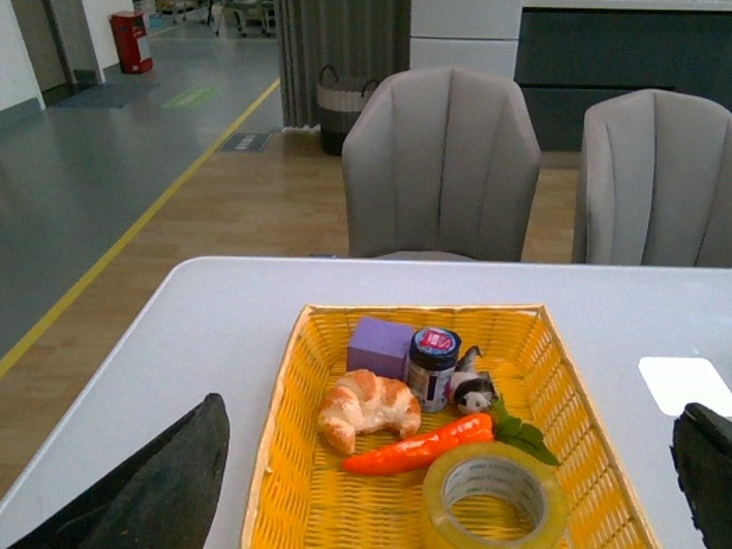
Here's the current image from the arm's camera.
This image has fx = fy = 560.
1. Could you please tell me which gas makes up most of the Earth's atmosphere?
Nitrogen makes up most of the Earth's atmosphere.
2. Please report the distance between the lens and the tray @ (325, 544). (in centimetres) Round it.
Seen from the camera, the tray @ (325, 544) lies at a depth of 42 centimeters.
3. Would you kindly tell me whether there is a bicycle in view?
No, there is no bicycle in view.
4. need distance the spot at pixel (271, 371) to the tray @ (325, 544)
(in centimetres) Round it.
From the spot at pixel (271, 371) to the tray @ (325, 544) it is 24 centimeters.
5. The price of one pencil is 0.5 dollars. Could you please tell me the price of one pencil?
One pencil costs 0.5 dollars.
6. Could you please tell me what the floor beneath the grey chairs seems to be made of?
Wood or wood-look planks
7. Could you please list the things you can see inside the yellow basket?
The basket holds a croissant, a carrot with green leaves, a roll of tape, a purple block, a small jar with a dark lid and a small black-and-white animal figure.
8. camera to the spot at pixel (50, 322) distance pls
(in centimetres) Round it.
Seen from the camera, the spot at pixel (50, 322) lies at a depth of 199 centimeters.
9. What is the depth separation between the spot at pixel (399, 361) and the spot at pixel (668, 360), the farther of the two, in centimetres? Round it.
From the viewpoint, the spot at pixel (668, 360) is farther than the spot at pixel (399, 361) by approximately 10 centimeters.
